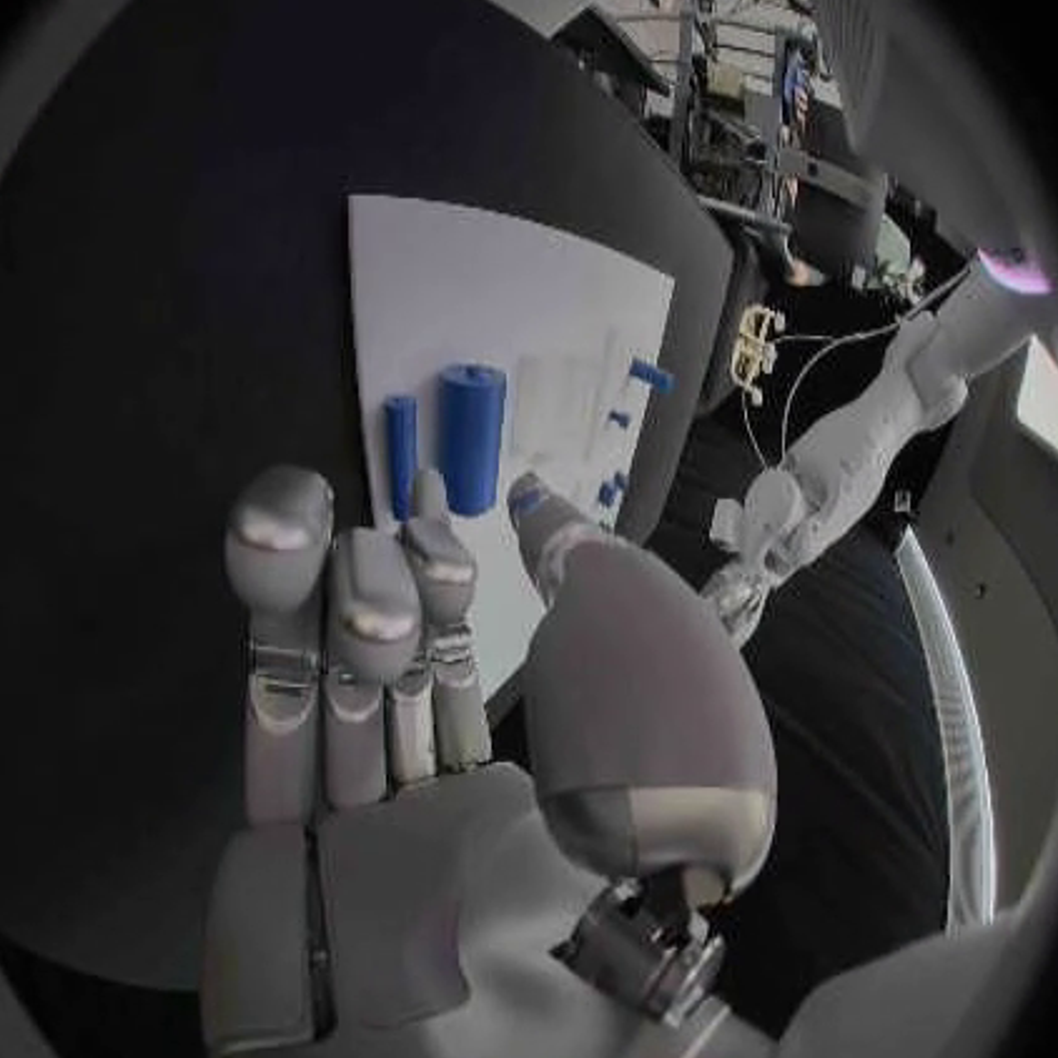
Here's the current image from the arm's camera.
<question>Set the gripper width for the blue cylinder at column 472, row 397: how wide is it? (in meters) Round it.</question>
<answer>0.03 m</answer>
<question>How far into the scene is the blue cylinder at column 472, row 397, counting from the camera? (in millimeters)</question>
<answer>147 mm</answer>
